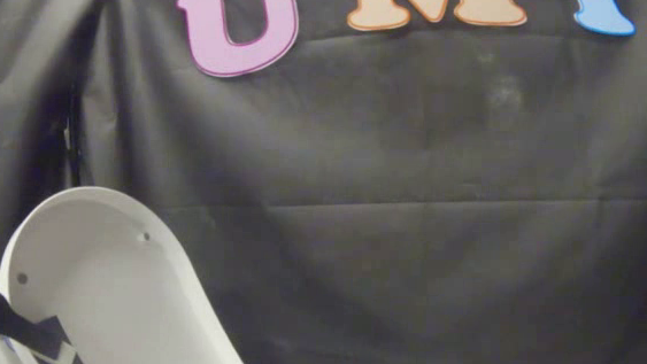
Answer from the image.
(1) Which one is deeper in the image, the surface at (315, 355) or the surface at (519, 183)? Tell me briefly.
Solution: The more distant is the surface at (315, 355).
(2) Judging from the image, how far is the surface at (594, 85) from the black cloth wall seen at (426, 221)? Tell me briefly.
Solution: Close to 18.6 inches.
(3) The black cloth wall seen at (426, 221) is how far from the camera? Tell me briefly.
Solution: 26.9 inches or so.
(4) farther from camera: the surface at (375, 106) or the surface at (195, 298)? Tell me briefly.
Solution: That's the surface at (375, 106).
(5) how far away is the surface at (391, 98) from the camera in this shot
Tell me briefly.
Solution: 27.3 inches, roughly.
(6) Can you estimate how far the surface at (315, 355) is from the surface at (391, 98)? Tell me briefly.
Solution: Close to 25.5 inches.
(7) Measure how far the surface at (375, 106) and the surface at (75, 150) are from each other. Tell me briefly.
Solution: Somewhere around 26.8 inches.
